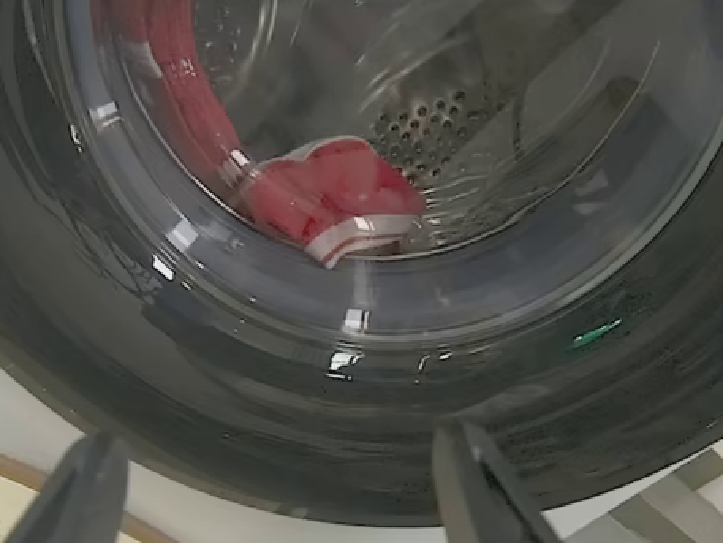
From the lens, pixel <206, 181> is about 42 cm away.
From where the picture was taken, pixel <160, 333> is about 35 cm away.
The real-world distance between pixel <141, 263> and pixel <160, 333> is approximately 3 cm.
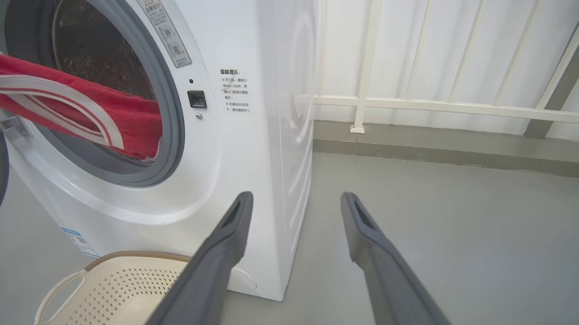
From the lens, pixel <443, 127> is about 98 cm away.
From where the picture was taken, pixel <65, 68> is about 38 cm away.
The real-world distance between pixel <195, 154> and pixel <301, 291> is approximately 38 cm.
